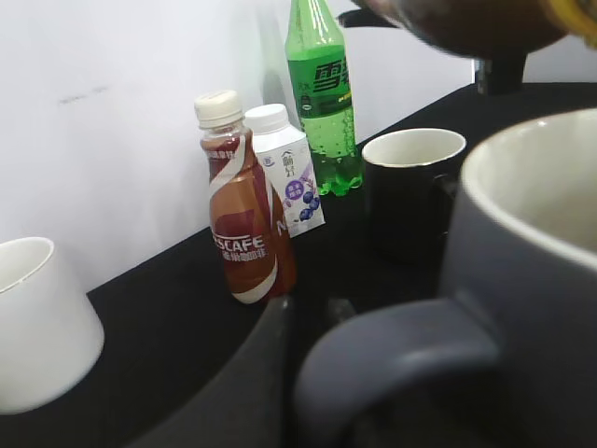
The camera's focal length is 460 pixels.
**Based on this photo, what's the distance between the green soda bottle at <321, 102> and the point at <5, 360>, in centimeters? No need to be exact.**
33 cm.

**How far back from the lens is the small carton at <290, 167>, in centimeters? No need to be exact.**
41 cm.

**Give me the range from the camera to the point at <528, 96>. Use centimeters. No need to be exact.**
68 cm.

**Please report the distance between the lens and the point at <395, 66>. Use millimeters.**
656 mm.

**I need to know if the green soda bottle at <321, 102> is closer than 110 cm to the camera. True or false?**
True.

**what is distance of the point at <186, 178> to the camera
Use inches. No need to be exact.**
18 in.

